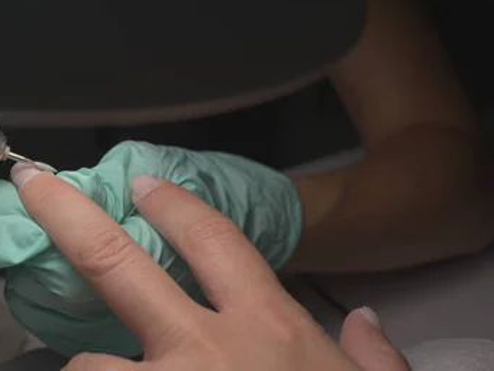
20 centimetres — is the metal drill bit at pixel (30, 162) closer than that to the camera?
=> no
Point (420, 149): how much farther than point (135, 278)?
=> 11.2 centimetres
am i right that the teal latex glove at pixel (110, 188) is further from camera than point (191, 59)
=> yes
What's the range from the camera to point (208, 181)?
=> 45.9 centimetres
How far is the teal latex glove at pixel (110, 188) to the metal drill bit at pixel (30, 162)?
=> 3.6 centimetres
